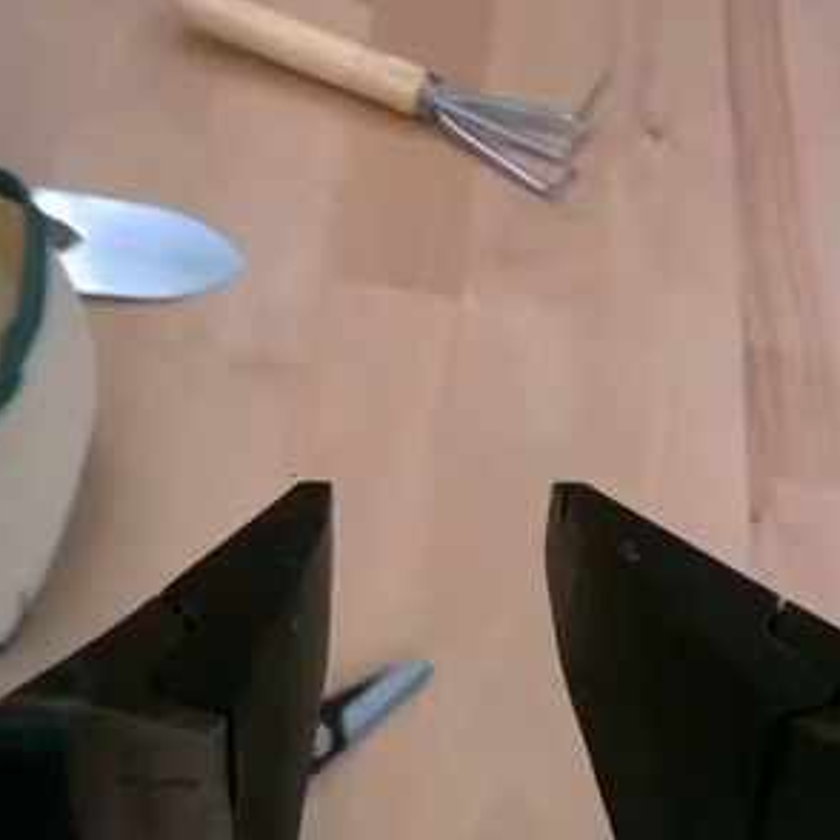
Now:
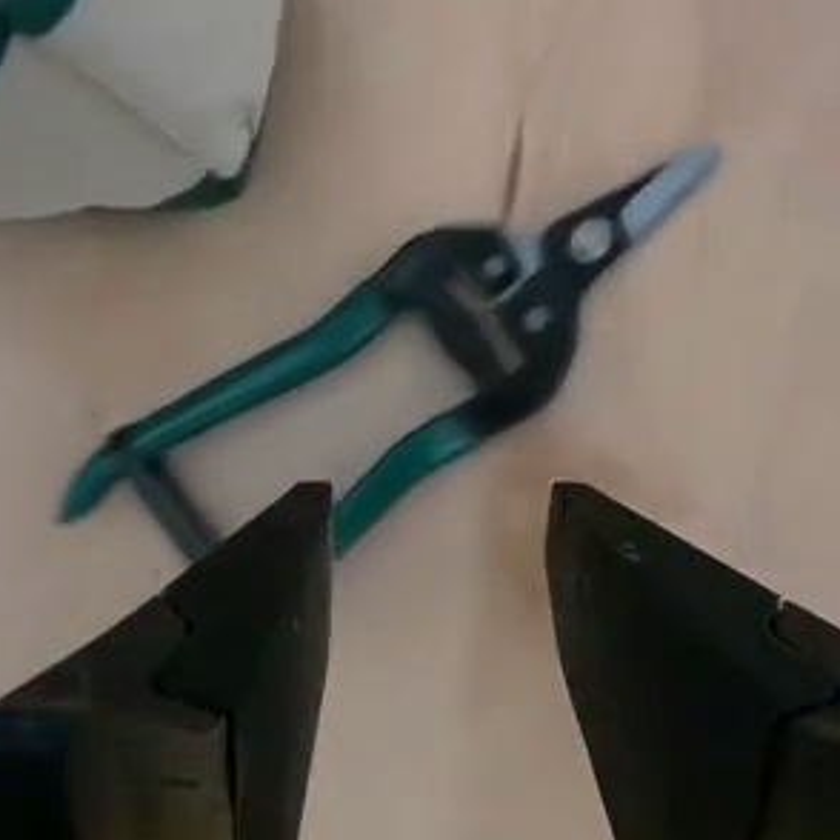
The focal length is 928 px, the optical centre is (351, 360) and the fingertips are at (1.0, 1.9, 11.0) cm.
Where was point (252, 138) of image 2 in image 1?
[31, 605]
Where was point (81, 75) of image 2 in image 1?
out of view
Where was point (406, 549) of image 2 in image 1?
out of view
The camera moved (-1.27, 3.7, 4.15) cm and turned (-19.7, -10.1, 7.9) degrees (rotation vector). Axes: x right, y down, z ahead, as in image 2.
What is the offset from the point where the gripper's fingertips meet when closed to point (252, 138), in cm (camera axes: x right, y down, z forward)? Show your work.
In image 1: (31, 605)
Lens distortion: small
Corrected for the turn = (31, 605) rotated by (19.7, 10.1, -7.9) degrees = (226, 305)
Disparity in y = 305 - 138 = 167 px
Pixels from centre = 305 - 360 = -55 px
Depth = (focal length * move down - pixels from centre * move ahead) / disparity = (928 * 3.7 - (-55) * 4.15) / 167 = (3433.6 - (-228.25)) / 167 = 3661.85 / 167 = 21.9 cm
Right of the camera = (x - centre x) * depth / focal length = (252 - 351) * 21.9 / 928 = -2.3 cm
Down from the camera = (y - centre y) * depth / focal length = (138 - 360) * 21.9 / 928 = -5.2 cm
Offset = (right, down, depth) - fingertips = (-2.3, -5.2, 21.9) - (1.0, 1.9, 11.0) = (-3.3, -7.1, 10.9) cm
Is that point where the fingertips would close? no
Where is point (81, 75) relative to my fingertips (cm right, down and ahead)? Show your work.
In image 1: out of view, so can't triangulate
Depth ≈ 14.1 cm
Right of the camera = (x - centre x) * depth / focal length = (81 - 351) * 14.1 / 928 = -4.1 cm
Down from the camera = (y - centre y) * depth / focal length = (75 - 360) * 14.1 / 928 = -4.3 cm
Offset = (right, down, depth) - fingertips = (-4.1, -4.3, 14.1) - (1.0, 1.9, 11.0) = (-5.1, -6.2, 3.1) cm
Is that point where the fingertips would close? no
